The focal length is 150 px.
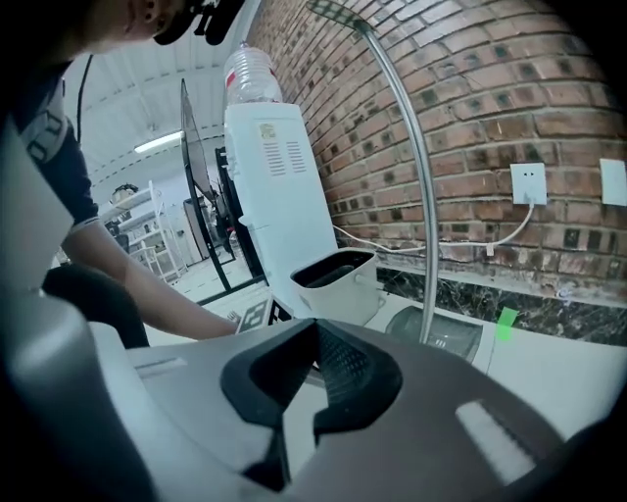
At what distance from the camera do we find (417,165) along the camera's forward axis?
14.9cm

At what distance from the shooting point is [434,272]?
0.560 feet

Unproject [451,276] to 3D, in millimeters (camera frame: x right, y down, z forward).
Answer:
(400, 80, 346)

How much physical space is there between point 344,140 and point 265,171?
32.7 centimetres

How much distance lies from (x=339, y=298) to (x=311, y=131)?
0.736 metres

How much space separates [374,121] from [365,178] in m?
0.199

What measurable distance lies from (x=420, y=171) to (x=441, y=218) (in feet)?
0.937

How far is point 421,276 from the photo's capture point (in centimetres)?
42.4

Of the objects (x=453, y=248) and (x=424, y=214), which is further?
(x=453, y=248)

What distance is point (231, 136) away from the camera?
0.364 m

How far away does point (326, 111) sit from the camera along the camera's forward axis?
484mm

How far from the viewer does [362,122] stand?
399 mm

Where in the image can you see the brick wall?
[489, 97]

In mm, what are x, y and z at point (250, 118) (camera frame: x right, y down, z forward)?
(-219, -434, 371)

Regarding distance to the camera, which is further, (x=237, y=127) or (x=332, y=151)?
(x=332, y=151)

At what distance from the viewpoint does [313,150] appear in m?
0.648

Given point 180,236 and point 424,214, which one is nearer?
point 424,214

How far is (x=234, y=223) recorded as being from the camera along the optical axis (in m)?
0.948
